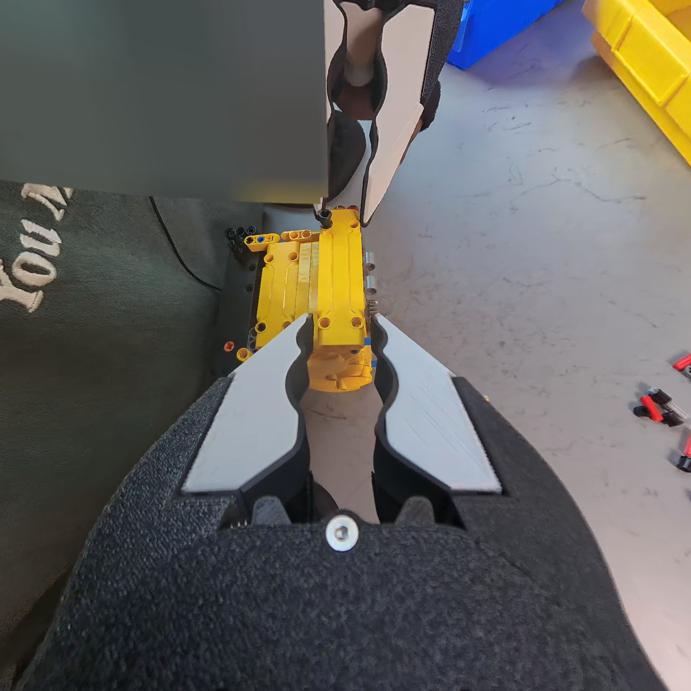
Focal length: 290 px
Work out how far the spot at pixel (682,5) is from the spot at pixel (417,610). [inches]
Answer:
21.4 inches
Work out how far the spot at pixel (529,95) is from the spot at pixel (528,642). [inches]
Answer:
16.8 inches
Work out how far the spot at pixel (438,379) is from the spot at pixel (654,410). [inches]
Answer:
7.7 inches
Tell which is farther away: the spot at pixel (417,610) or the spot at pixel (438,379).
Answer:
The spot at pixel (438,379)
